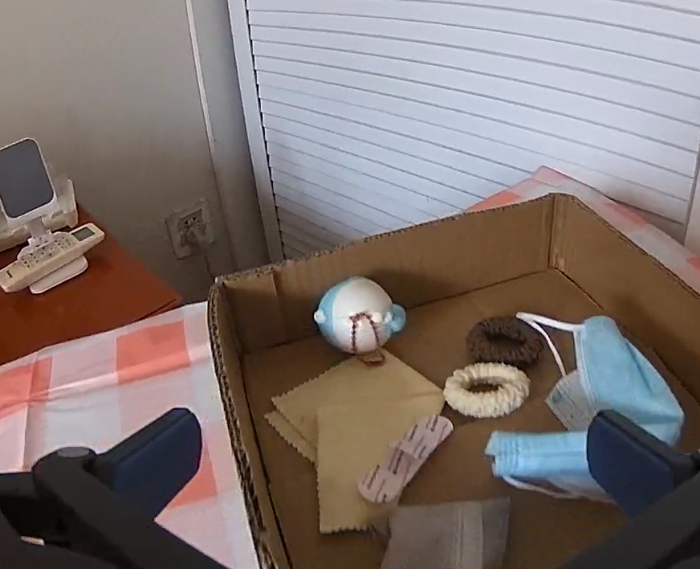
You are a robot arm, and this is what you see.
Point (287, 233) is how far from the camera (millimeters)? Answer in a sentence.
Measured from the camera, point (287, 233) is 1075 mm away.
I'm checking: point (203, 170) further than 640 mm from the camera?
yes
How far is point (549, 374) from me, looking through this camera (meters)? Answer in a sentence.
The range from the camera to point (549, 374) is 0.341 m.
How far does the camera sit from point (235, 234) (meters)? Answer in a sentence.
The camera is separated from point (235, 234) by 1.107 m.
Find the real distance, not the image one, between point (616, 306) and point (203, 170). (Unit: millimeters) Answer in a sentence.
A string stretched from point (616, 306) to point (203, 170) would measure 809 mm.
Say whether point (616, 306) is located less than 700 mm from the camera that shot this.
yes
